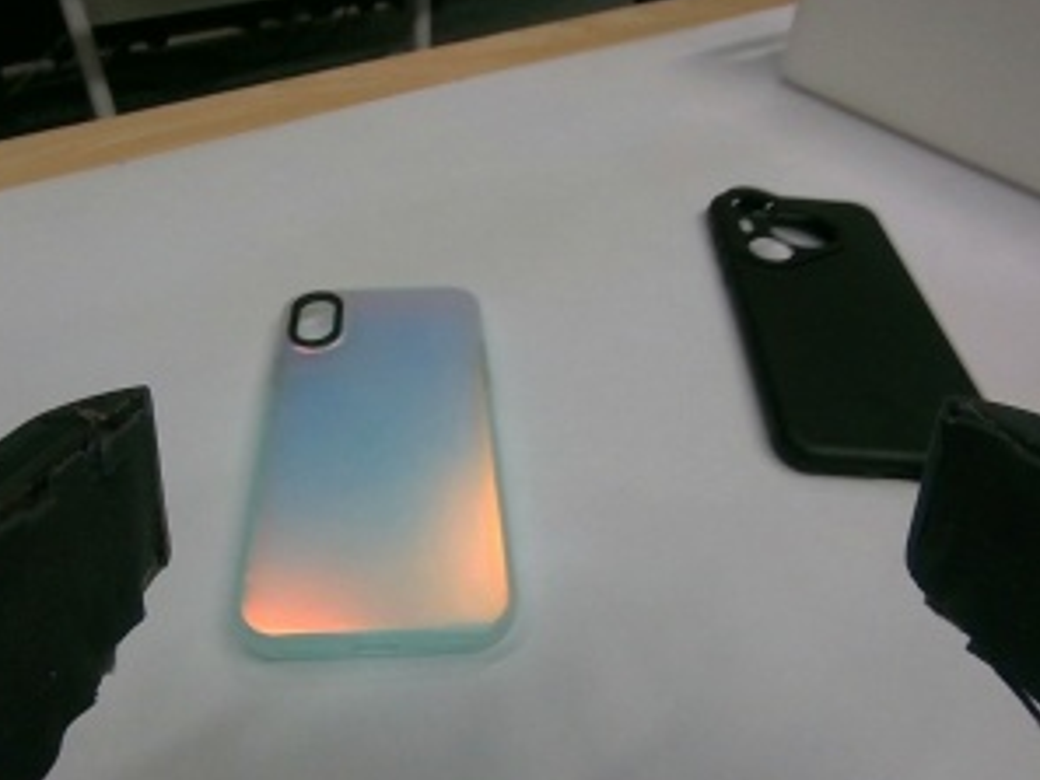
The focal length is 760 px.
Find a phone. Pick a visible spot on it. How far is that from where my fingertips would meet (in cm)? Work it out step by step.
Where the fingertips would meet: at (535, 436), depth ≈ 11.2 cm
Phone: at (376, 575), depth ≈ 20.2 cm
Ahead = object depth - fingertip depth = 20.2 - 11.2 = 9.0 cm
Right of the fingertips ≈ -3.4 cm
Down from the fingertips ≈ 4.2 cm
Total distance = √(ahead² + right² + down²) = √(9.0² + (-3.4)² + 4.2²) = 10.5 cm
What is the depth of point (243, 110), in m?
0.45
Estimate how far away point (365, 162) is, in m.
0.38
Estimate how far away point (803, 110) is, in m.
0.44
